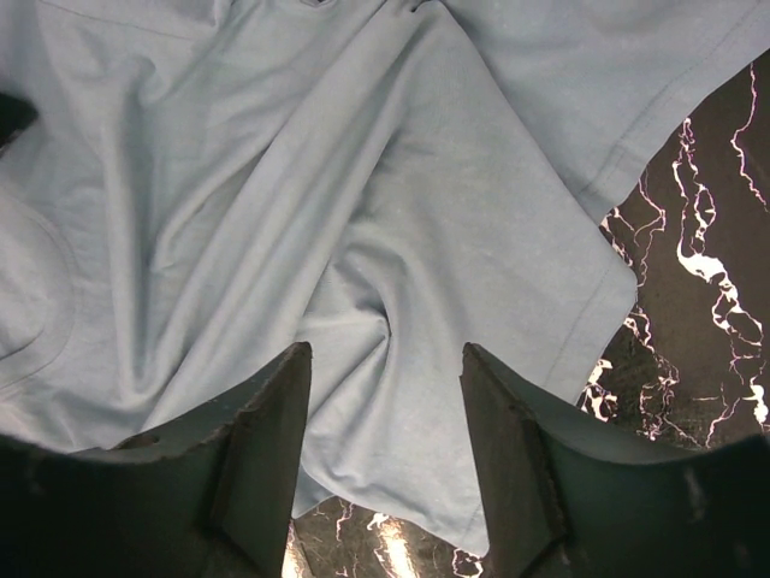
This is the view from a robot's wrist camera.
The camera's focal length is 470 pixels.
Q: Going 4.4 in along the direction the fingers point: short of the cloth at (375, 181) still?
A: yes
